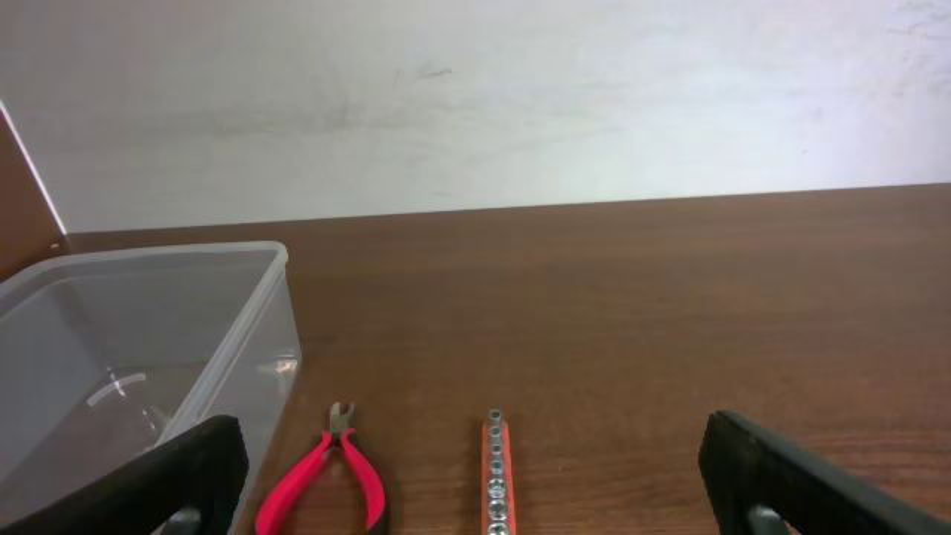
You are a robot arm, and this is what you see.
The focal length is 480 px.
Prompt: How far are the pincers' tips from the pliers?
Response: About 23.9 cm.

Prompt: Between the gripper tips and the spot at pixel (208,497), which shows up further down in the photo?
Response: The spot at pixel (208,497).

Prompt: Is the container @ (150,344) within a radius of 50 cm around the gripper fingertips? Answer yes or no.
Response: Yes.

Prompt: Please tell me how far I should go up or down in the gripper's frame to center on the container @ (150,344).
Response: 15.1 cm down.

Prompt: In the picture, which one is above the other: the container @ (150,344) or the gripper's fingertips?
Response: The container @ (150,344).

